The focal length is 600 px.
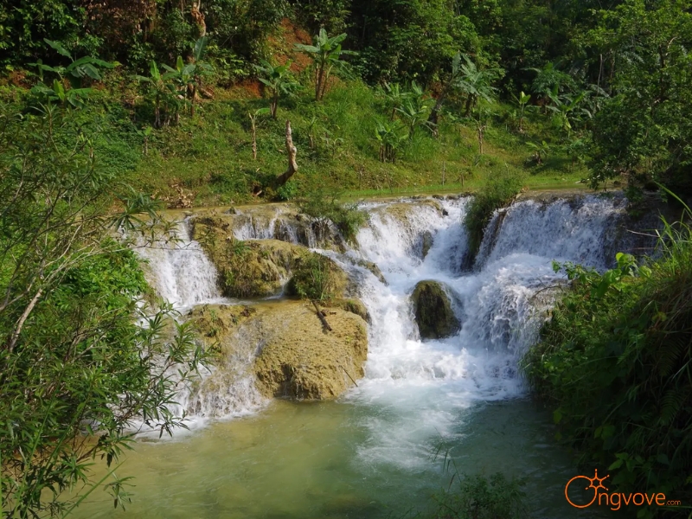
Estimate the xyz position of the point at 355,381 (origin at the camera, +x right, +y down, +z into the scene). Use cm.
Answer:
(15, 203, 993)

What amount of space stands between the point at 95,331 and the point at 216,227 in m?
8.92

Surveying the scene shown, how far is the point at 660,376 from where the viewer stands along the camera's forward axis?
4176mm

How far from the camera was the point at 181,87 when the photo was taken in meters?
19.9

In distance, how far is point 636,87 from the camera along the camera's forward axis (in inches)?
475

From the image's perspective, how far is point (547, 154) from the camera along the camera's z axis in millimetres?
25031

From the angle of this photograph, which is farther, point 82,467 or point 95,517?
point 95,517

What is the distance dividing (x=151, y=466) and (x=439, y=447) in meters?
3.51

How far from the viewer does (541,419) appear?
26.7ft

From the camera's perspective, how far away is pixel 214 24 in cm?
2266

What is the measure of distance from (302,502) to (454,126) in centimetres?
2230

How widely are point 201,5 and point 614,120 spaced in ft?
54.2

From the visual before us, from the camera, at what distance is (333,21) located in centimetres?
2602

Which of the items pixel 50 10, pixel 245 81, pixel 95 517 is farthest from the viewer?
pixel 245 81

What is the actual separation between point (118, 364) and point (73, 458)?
0.71 m

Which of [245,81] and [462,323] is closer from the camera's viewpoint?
[462,323]

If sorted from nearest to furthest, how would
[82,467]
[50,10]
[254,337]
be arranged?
[82,467]
[254,337]
[50,10]

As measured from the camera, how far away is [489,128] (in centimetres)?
2755

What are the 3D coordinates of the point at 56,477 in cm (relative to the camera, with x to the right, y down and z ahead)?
(-172, 130, 356)

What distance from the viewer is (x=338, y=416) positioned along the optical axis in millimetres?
8633

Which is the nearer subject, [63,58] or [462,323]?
[462,323]

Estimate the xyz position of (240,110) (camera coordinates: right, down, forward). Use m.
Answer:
(-3.86, -5.44, 21.80)

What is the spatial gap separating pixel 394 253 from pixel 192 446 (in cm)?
812
